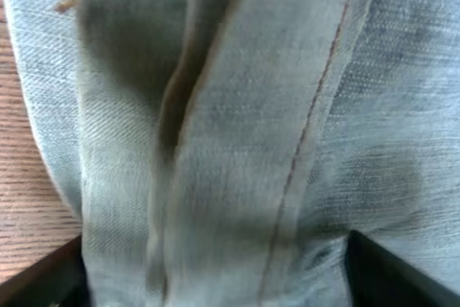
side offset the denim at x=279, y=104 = 17 mm to the right
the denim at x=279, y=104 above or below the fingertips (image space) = above
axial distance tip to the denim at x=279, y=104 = 17 mm
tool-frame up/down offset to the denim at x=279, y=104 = 39 mm up
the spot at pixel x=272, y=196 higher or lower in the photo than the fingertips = higher
